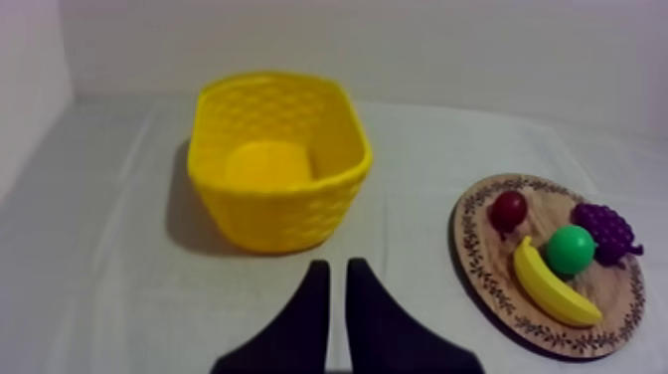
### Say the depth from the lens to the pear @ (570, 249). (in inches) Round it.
Looks like 16 in.

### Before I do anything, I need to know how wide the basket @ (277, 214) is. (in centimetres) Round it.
It's about 18 cm across.

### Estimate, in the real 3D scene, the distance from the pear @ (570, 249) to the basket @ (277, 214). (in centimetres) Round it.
It comes to 36 cm.

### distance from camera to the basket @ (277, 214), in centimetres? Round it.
The camera is 37 cm from the basket @ (277, 214).

